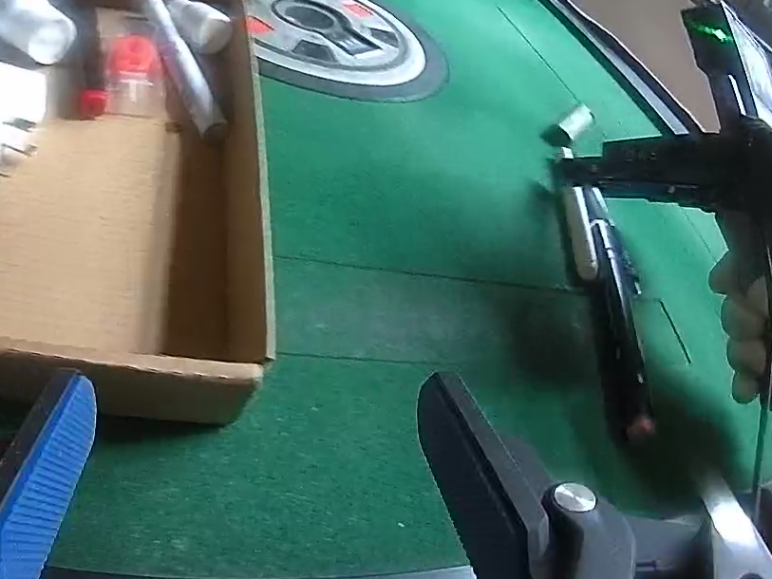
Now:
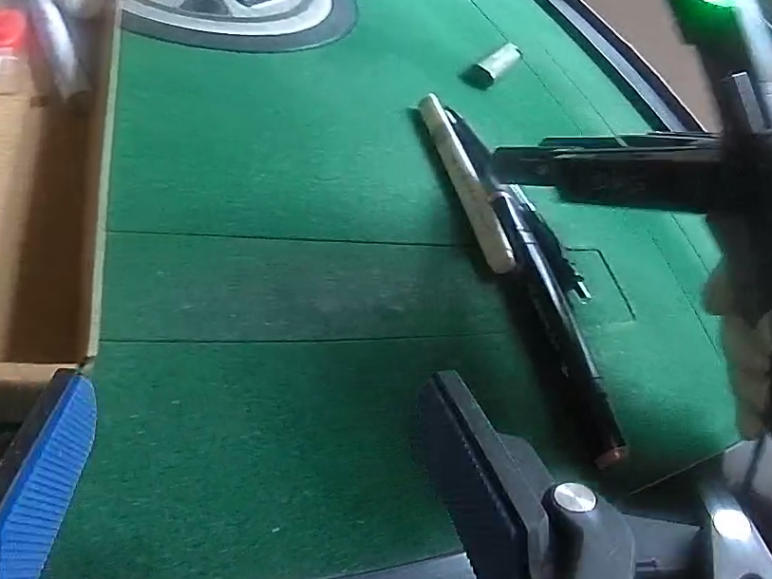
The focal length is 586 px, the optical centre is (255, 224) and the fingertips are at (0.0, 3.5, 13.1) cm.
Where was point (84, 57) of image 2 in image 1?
[216, 90]
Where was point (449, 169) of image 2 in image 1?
[538, 221]
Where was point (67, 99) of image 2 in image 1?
[203, 128]
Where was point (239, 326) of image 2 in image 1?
[366, 346]
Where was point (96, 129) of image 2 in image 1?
[244, 155]
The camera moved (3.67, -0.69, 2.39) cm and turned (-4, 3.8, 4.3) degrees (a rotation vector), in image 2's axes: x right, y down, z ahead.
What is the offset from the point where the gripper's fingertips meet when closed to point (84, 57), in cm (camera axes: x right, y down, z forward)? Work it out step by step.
Same point in image 1: (216, 90)
Lens distortion: too large to triangulate
Estimated depth ~ 27.2 cm
Right of the camera ~ -8.5 cm
Down from the camera ~ -8.3 cm
From the fingertips = (right, down, depth) - fingertips = (-8.5, -8.3, 27.2) - (0.0, 3.5, 13.1) = (-8.5, -11.8, 14.1) cm
If I closed now, would that point be between the fingertips? no
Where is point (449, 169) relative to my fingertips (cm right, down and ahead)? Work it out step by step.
Same point in image 1: (538, 221)
Lens distortion: too large to triangulate
Estimated depth ~ 29.3 cm
Right of the camera ~ 10.1 cm
Down from the camera ~ -2.9 cm
From the fingertips = (right, down, depth) - fingertips = (10.1, -2.9, 29.3) - (0.0, 3.5, 13.1) = (10.1, -6.4, 16.2) cm
If I closed now, would that point be between the fingertips? no
